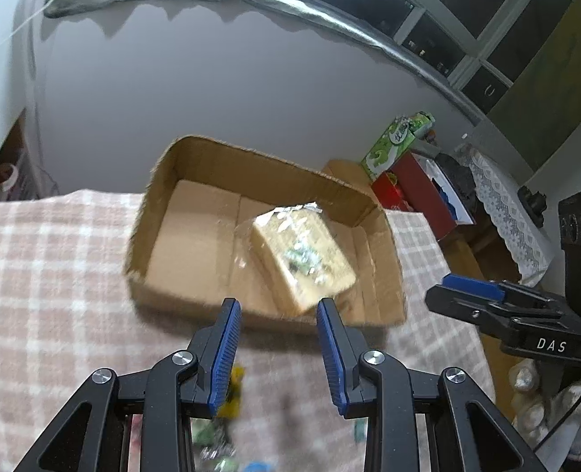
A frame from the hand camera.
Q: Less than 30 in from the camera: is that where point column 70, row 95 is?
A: Yep.
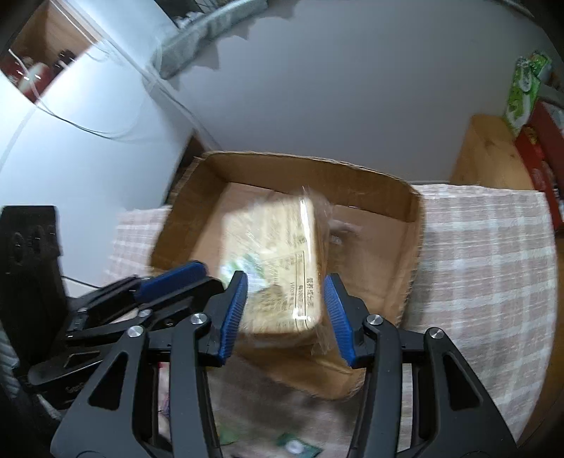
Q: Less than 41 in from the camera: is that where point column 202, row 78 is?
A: Yep.
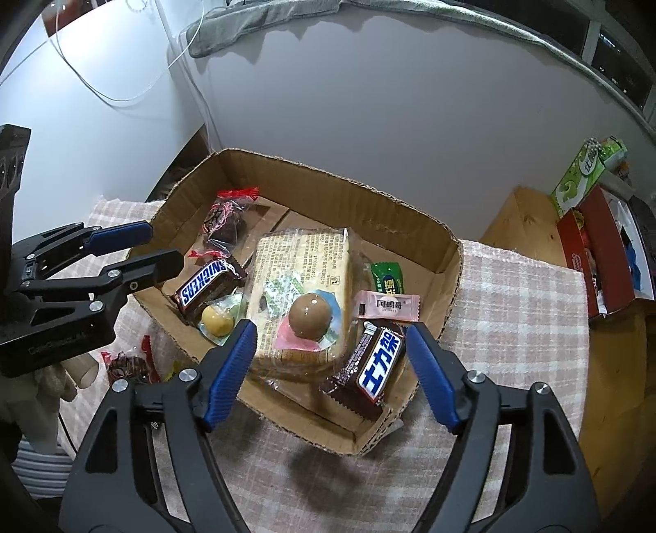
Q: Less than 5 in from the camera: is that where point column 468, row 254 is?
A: Nope.
